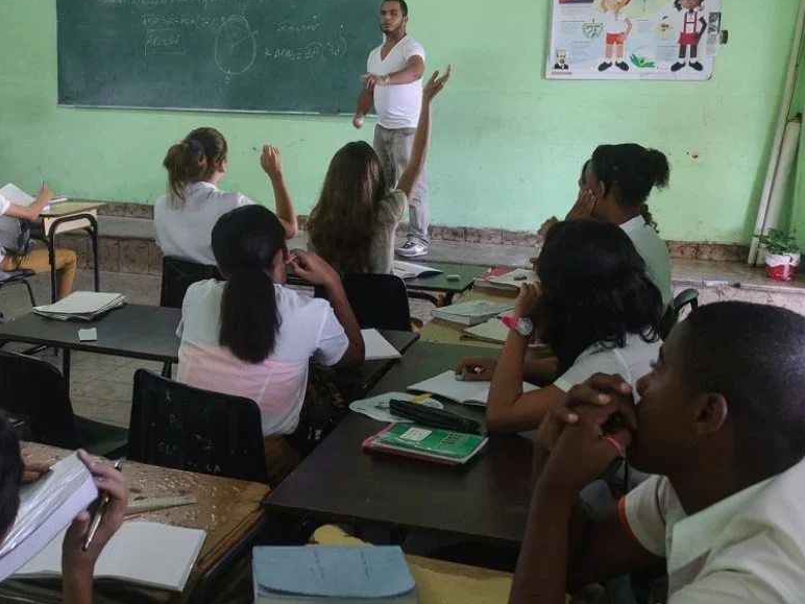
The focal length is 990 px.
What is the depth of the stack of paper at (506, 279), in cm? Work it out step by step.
Endpoints: (476, 279), (537, 279)
Physical size: about 25.0 cm
Size in pixels = 537 - 476 = 61 px
Depth = focal length * physical size / size in pixels = 990 * 25.0 / 61 = 405.7 cm
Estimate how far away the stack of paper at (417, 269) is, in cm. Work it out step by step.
Endpoints: (392, 264), (442, 272)
Physical size: about 21.6 cm
Size in pixels = sqrt((442 - 392)^2 + (272 - 264)^2) = 51 px
Depth = focal length * physical size / size in pixels = 990 * 21.6 / 51 = 419.3 cm
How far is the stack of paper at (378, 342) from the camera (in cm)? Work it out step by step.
Endpoints: (364, 353), (401, 353)
Physical size: about 10.8 cm
Size in pixels = 401 - 364 = 37 px
Depth = focal length * physical size / size in pixels = 990 * 10.8 / 37 = 289.0 cm
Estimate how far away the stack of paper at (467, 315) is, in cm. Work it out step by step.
Endpoints: (434, 317), (511, 306)
Physical size: about 27.5 cm
Size in pixels = sqrt((511 - 434)^2 + (317 - 306)^2) = 78 px
Depth = focal length * physical size / size in pixels = 990 * 27.5 / 78 = 349.0 cm
